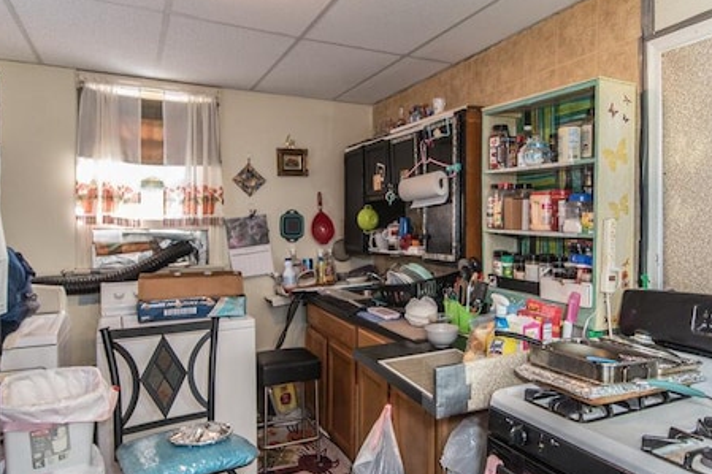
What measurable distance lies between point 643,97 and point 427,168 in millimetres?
1280

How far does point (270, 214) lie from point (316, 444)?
1700 millimetres

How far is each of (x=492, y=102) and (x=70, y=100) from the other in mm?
2656

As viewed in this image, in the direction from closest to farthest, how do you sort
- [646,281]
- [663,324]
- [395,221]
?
[663,324] → [646,281] → [395,221]

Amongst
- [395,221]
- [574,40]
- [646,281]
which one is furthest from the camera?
[395,221]

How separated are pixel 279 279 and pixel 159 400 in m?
1.60

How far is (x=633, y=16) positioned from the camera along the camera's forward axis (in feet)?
5.92

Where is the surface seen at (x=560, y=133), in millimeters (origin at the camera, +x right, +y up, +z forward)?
(844, 424, 1935)

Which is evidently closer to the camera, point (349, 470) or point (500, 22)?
point (500, 22)

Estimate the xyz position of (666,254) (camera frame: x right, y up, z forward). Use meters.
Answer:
(1.14, -0.07, 1.69)

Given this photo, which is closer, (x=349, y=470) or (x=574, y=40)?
(x=574, y=40)

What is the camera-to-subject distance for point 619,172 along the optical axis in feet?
5.78

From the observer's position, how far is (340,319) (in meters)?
2.92

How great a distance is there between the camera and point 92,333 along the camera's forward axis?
335 cm

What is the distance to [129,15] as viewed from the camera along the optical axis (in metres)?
2.42

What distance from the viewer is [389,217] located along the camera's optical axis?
142 inches

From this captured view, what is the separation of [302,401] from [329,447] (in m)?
0.39

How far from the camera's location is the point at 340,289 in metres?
3.56

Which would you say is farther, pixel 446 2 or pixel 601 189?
pixel 446 2

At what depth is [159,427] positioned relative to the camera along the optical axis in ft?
7.56

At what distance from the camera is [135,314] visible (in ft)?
8.58

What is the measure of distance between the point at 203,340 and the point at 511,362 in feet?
4.62

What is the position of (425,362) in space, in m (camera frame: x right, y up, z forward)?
(0.28, -0.49, 1.92)
